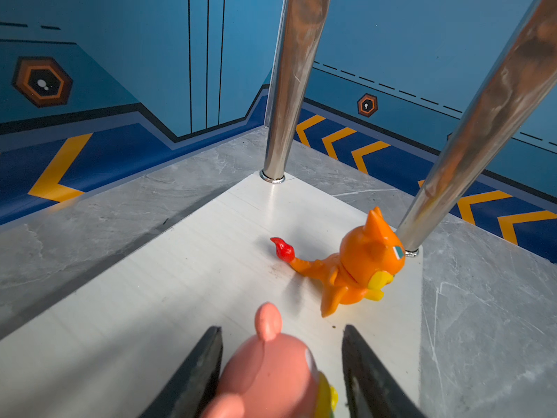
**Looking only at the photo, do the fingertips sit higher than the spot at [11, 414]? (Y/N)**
Y.

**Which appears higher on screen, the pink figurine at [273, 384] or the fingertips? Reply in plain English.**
The fingertips are higher in the 2D image.

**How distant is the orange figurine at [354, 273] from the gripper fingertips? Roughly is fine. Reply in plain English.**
The distance from the fingertips to the orange figurine at [354, 273] is 7 cm.

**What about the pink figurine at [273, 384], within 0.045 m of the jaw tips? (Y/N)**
Y

